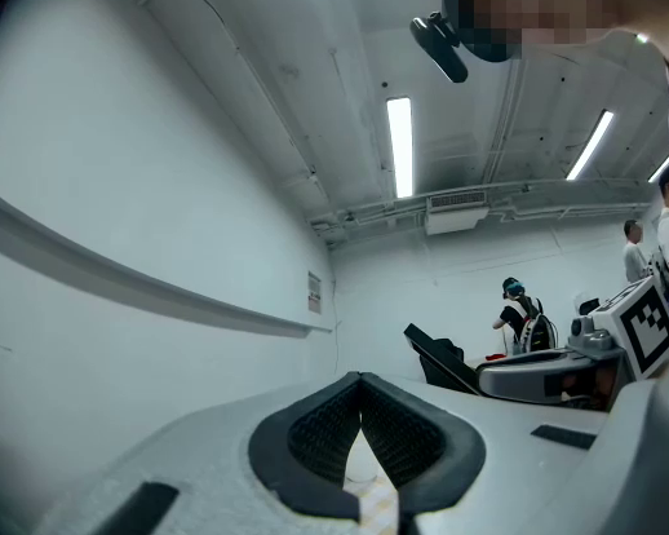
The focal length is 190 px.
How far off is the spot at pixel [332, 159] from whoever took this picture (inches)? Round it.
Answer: 90 inches
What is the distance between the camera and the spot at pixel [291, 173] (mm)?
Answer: 2224 millimeters
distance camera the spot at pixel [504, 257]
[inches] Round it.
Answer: 101 inches
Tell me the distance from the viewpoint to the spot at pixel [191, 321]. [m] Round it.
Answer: 1.15 meters
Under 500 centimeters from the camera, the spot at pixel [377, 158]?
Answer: yep
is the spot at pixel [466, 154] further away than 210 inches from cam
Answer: nope
